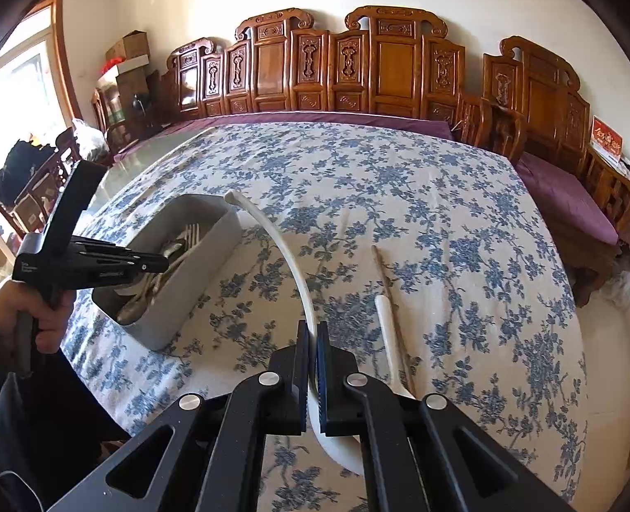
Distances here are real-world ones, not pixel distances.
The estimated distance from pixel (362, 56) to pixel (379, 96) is 24.2cm.
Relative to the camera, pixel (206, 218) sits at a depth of 35.6cm.
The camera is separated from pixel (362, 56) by 98.6cm.
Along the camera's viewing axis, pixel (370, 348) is 21.8cm out.
